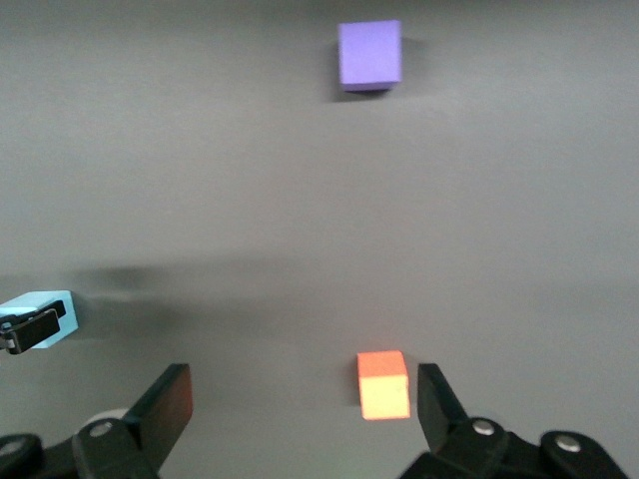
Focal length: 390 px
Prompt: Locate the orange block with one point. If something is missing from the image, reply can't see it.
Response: (383,383)

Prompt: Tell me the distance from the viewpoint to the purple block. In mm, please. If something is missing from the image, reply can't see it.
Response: 403 mm

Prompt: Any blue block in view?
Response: yes

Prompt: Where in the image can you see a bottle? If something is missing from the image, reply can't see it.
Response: can't see it

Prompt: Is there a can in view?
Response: no

